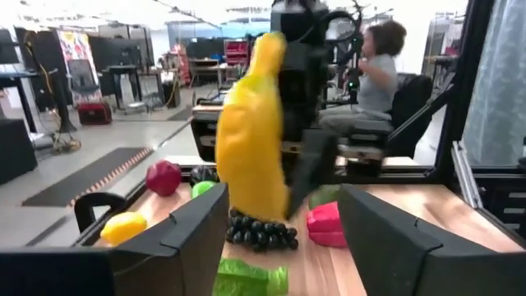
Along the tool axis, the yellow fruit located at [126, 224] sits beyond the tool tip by 0.28 meters.
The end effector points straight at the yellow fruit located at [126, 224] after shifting 0.24 meters to the left and 0.21 meters down.
